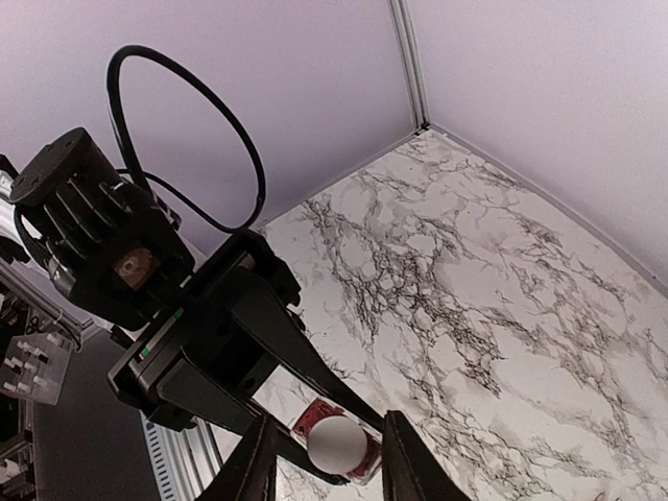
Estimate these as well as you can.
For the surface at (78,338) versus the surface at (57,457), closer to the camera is the surface at (57,457).
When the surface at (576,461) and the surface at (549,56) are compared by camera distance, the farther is the surface at (549,56).
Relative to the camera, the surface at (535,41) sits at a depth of 43.8cm.
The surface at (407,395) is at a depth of 45.4cm.
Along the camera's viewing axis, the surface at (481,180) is 66.2cm out.
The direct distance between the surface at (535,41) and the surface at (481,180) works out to 29.7cm.
